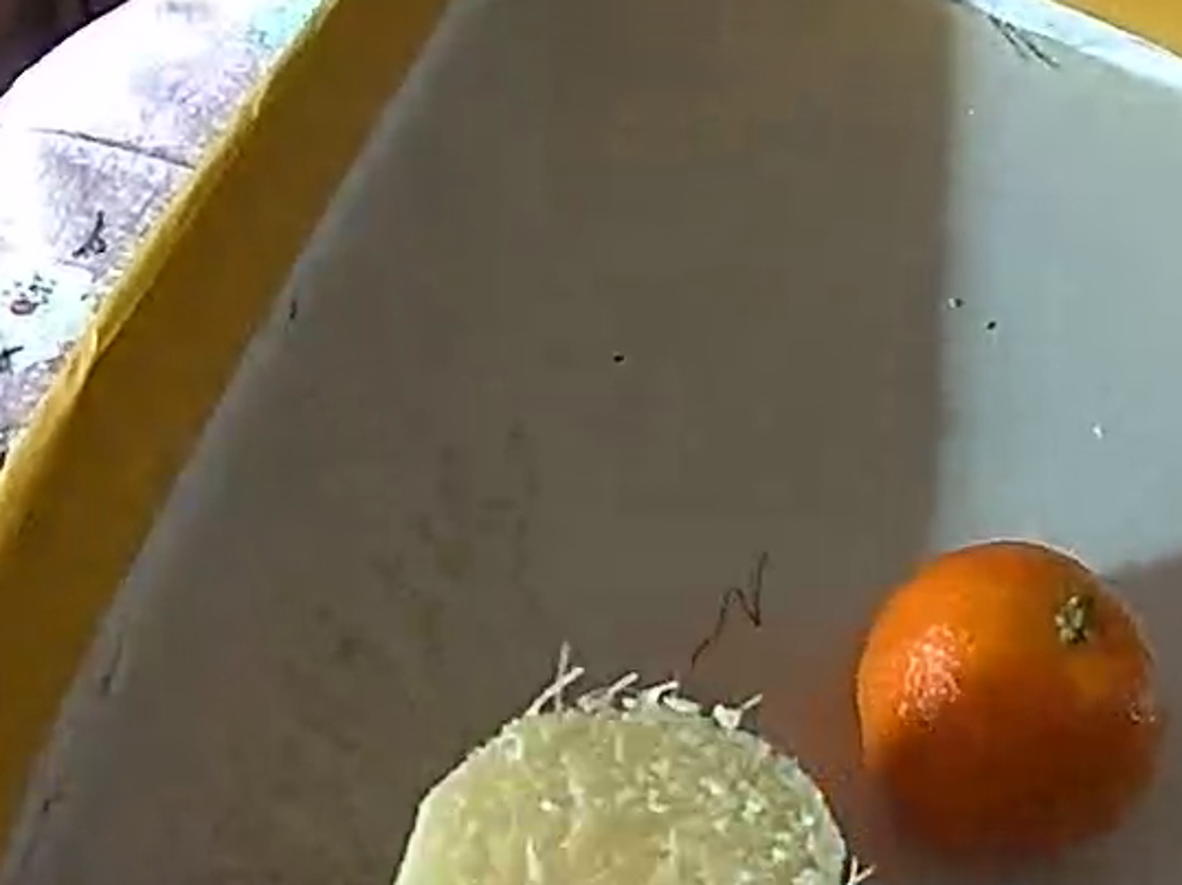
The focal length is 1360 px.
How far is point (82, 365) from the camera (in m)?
0.12
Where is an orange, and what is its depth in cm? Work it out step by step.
Pixel: (1007, 695)
Edges: (974, 544), (1036, 852)
Apparent span = sqrt((1036 - 974)^2 + (852 - 544)^2) = 314 px
Physical span ≈ 3.6 cm
Distance = focal length * physical span / apparent span = 1360 * 3.6 / 314 = 15.6 cm
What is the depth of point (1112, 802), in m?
0.15
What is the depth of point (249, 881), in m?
0.14
